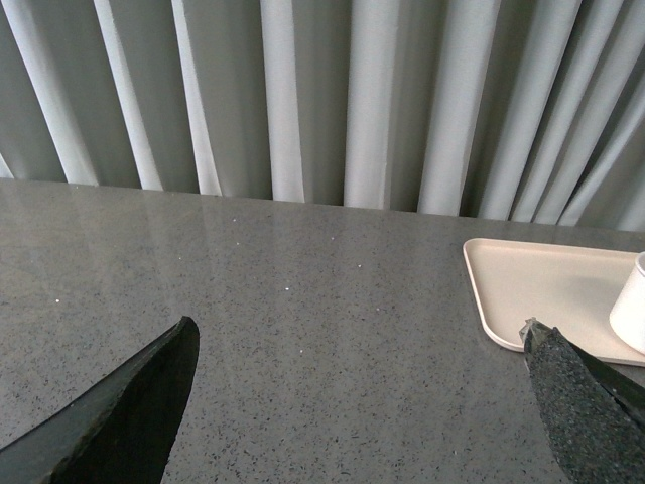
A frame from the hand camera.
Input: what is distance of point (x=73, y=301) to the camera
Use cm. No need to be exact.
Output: Around 47 cm
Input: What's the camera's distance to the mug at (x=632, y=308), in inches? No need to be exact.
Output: Around 16 in
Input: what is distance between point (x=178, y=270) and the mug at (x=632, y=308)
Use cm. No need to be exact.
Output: Around 52 cm
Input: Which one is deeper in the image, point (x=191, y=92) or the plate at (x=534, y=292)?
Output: Point (x=191, y=92)
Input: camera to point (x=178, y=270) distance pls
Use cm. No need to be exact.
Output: Around 53 cm
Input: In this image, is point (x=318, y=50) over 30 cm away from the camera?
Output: Yes
